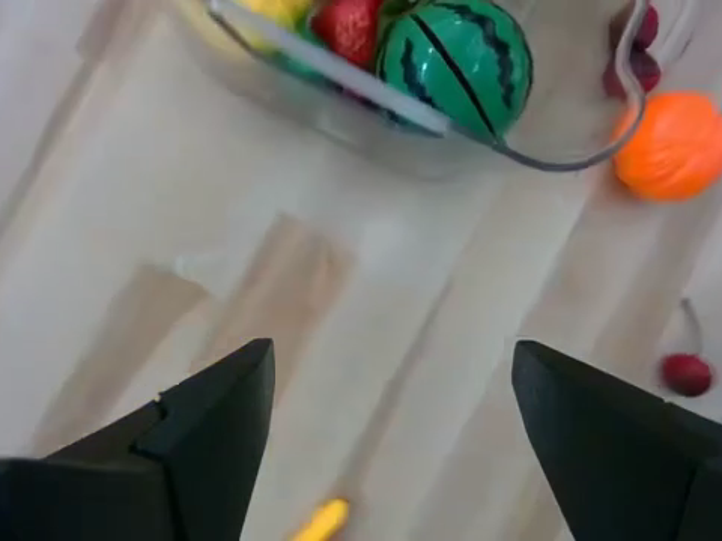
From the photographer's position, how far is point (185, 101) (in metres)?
0.216

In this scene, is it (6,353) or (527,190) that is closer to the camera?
(6,353)

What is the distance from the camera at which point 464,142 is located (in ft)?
0.791

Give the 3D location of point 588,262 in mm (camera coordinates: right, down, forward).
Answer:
(120, -4, 258)

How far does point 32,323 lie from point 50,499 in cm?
20.9

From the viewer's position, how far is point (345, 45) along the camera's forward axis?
0.200m

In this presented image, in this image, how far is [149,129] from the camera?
0.703 feet

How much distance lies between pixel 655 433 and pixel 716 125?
22.5cm

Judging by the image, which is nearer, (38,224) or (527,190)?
(38,224)

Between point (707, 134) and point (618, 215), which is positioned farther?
point (618, 215)

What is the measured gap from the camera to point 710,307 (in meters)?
0.272

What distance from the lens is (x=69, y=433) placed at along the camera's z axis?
214 mm

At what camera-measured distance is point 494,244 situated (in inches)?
9.74

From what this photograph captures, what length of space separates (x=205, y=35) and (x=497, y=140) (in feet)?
0.449

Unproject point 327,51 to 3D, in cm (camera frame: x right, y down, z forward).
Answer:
(-1.4, -8.8, 19.7)

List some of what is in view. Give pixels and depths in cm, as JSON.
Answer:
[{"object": "striped green melon", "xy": [458, 69], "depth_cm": 17.6}]

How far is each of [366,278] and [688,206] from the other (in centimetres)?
18.3

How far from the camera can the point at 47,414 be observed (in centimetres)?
21.2
